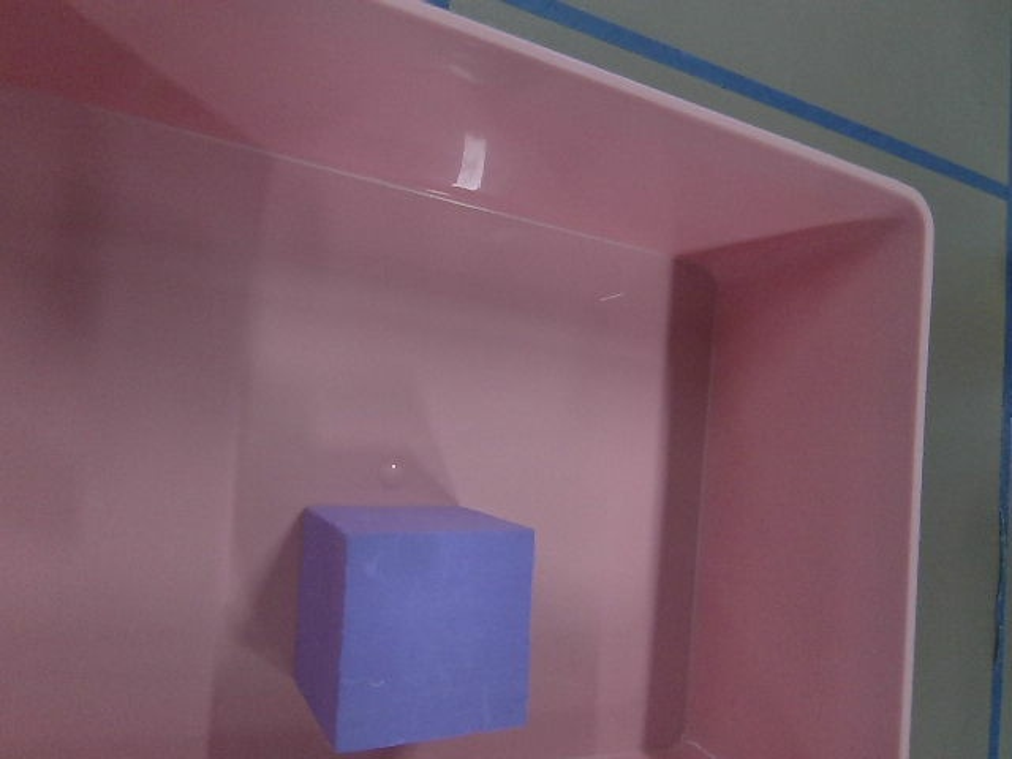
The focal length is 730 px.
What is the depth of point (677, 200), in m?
0.278
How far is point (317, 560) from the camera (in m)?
0.238
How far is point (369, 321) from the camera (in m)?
0.274
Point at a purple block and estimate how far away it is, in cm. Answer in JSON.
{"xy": [413, 649], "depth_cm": 21.4}
